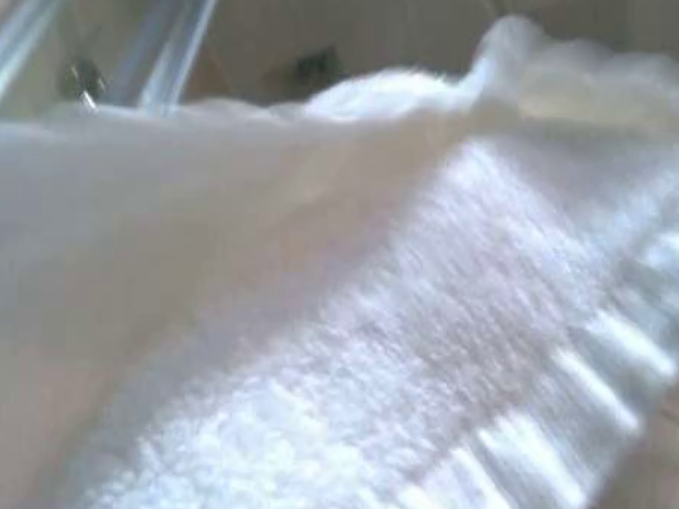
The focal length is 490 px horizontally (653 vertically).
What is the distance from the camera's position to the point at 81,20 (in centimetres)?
105.1

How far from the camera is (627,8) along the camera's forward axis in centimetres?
129.7

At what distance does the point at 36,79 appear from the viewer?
95.2 centimetres

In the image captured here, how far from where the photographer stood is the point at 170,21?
2.331 feet

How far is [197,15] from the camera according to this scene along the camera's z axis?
2.382ft

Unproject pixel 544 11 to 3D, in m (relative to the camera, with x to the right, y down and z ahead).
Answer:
(0.569, -0.505, 1.333)

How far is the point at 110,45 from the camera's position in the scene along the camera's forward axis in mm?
1046

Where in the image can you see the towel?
[346,375]

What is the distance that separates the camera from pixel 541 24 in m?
1.349

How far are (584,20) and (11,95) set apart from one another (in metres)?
1.353

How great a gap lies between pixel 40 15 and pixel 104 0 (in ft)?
0.379

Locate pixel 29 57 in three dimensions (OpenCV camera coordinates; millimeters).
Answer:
(-559, -266, 947)

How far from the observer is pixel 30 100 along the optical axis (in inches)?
36.62
